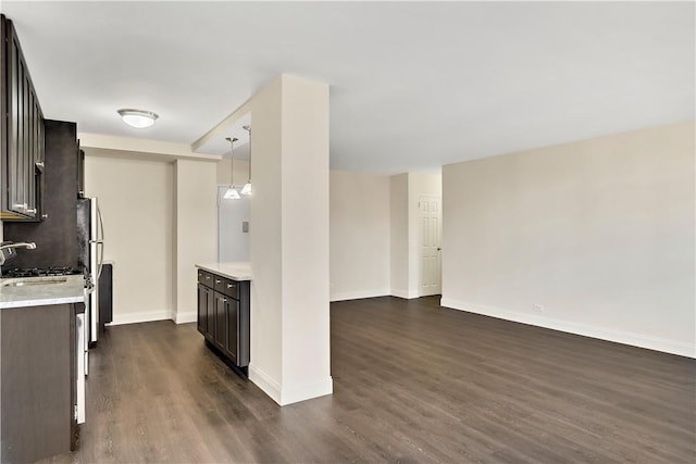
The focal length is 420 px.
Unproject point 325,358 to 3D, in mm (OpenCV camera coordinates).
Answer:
(-171, 969, 3193)

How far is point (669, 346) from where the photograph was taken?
429cm

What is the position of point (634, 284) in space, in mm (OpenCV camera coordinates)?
(3138, 572, 4555)

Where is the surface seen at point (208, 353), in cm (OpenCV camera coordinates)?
(-142, 124, 423)

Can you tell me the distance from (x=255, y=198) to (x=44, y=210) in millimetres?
2015

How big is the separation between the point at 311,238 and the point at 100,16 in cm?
181

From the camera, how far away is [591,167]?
16.2ft

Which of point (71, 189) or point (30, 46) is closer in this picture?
point (30, 46)

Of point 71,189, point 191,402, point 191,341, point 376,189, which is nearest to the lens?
point 191,402

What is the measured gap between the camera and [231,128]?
417cm

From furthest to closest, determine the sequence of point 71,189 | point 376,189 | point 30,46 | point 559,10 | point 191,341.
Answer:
1. point 376,189
2. point 191,341
3. point 71,189
4. point 30,46
5. point 559,10

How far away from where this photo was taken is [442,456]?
91.2 inches

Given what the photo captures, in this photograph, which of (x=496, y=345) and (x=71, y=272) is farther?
(x=496, y=345)

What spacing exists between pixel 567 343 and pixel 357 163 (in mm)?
3933

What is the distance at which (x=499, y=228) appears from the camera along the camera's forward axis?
6.02 meters

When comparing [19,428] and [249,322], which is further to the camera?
[249,322]

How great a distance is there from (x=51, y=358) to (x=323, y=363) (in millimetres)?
1724

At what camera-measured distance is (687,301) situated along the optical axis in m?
4.17

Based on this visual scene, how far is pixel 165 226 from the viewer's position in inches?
235

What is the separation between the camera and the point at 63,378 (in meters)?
2.32

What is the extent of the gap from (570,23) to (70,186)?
13.9 ft

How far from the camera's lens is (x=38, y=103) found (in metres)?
3.49

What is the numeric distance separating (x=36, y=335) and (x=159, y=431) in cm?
92
